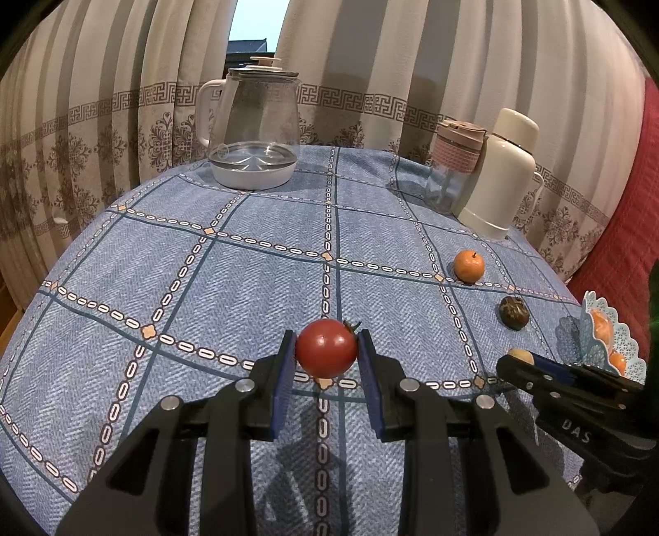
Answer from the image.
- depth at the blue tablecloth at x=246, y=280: 20.8 cm
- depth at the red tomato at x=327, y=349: 11.0 cm
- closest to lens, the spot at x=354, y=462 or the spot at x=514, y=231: The spot at x=354, y=462
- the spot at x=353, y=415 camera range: 13.8 cm
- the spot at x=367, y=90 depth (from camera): 45.5 cm
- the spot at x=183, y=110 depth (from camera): 41.3 cm
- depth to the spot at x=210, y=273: 20.4 cm
